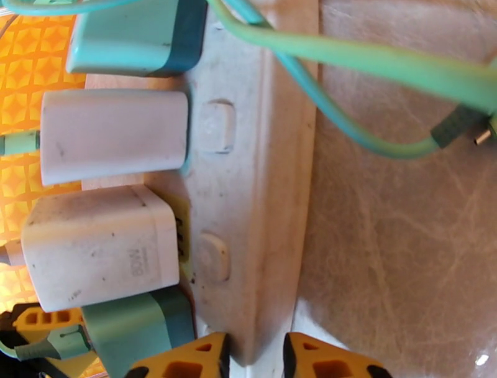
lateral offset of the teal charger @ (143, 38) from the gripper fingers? Left by 1.4 inches.
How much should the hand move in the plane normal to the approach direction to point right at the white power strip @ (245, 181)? Left by 0.2 inches / up by 2.2 inches.
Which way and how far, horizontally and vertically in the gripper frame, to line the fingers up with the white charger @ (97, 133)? Left by 1.9 inches / up by 2.9 inches.
